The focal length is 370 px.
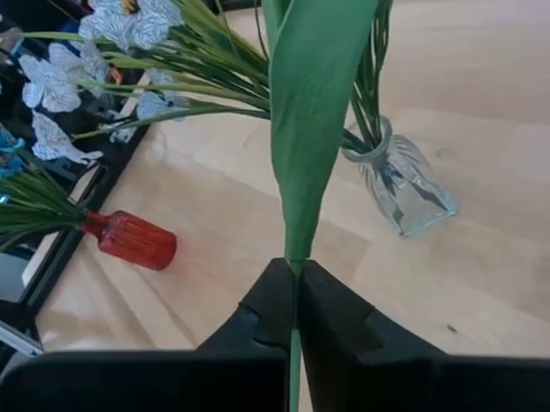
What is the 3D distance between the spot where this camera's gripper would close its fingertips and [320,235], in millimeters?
280

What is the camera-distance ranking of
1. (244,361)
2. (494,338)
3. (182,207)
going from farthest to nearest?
(182,207) > (494,338) > (244,361)

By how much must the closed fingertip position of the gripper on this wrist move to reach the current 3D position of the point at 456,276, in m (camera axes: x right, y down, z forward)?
(0.135, 0.036, 0.183)

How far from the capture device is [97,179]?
742mm

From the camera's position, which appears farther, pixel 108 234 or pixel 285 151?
pixel 108 234

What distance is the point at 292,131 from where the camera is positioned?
100 mm

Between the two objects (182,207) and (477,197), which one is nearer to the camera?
(477,197)

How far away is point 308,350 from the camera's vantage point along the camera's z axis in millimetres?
89

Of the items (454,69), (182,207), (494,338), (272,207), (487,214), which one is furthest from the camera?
(182,207)

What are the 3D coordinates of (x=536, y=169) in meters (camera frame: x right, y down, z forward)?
(0.201, -0.028, 0.290)

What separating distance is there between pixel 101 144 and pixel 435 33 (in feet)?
1.983

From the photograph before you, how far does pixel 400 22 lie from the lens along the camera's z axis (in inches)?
17.34

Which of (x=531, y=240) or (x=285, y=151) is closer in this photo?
(x=285, y=151)

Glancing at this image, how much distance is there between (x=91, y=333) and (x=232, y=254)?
0.298 m

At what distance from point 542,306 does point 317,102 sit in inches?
9.81

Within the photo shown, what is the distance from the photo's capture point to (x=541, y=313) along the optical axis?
253 millimetres

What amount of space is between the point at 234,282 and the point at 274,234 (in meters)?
0.073

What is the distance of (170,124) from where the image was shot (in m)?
0.696

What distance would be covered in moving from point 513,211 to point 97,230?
437 mm

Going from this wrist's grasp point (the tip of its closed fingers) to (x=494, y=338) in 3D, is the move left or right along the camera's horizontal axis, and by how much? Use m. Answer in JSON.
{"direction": "right", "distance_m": 0.146}

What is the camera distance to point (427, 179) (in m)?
0.319

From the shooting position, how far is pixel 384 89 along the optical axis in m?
0.413

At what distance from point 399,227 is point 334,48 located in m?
0.260

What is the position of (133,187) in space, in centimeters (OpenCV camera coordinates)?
(-26.4, -3.5, 68.3)

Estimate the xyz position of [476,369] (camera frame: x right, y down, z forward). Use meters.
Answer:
(0.019, 0.015, 0.035)

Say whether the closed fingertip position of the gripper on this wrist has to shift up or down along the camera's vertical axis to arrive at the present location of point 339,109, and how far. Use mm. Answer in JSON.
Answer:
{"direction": "up", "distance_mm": 45}

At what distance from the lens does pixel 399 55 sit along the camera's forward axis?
42.0 centimetres
